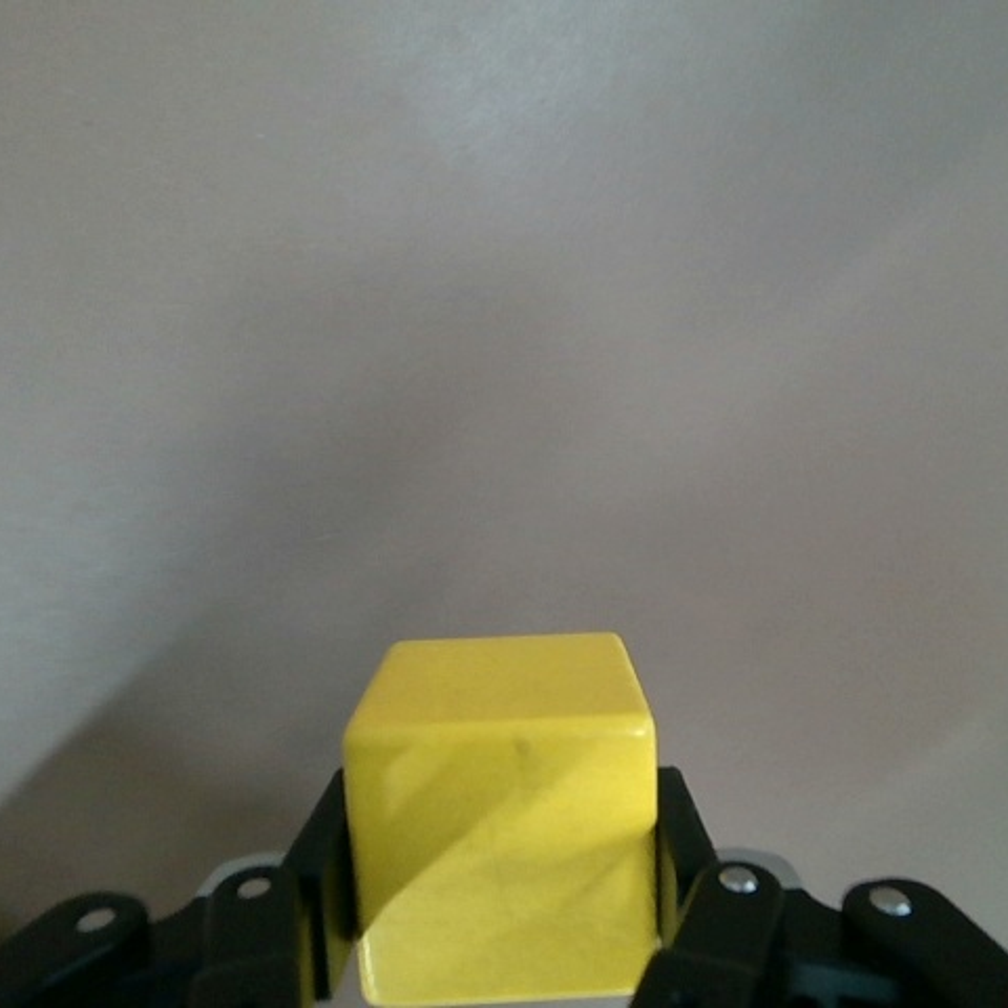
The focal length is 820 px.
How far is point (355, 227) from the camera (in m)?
0.328
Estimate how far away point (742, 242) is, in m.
0.352
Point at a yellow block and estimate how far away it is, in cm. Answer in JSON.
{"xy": [500, 754], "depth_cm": 13.2}
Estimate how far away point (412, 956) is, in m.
0.136
